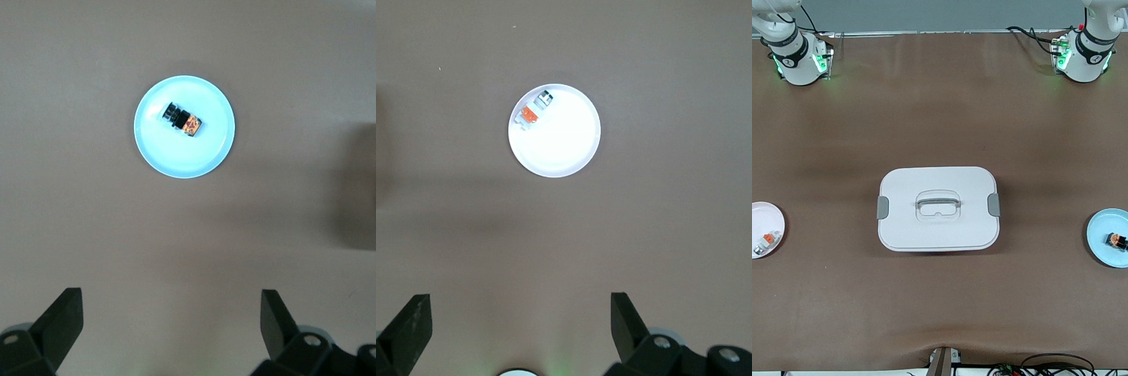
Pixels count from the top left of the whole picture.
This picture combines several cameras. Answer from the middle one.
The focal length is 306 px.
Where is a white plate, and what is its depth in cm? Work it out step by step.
Pixel: (566, 148)
Edge pixels: (554, 84), (554, 178)
Apparent size = 178 − 84 = 94 px
Actual size ≈ 18.5 cm
Depth = focal length × actual size ÷ apparent size = 306 × 18.5 ÷ 94 = 60.2 cm
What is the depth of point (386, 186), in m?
0.634
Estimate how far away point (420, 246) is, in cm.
65.9
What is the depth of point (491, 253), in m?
0.665
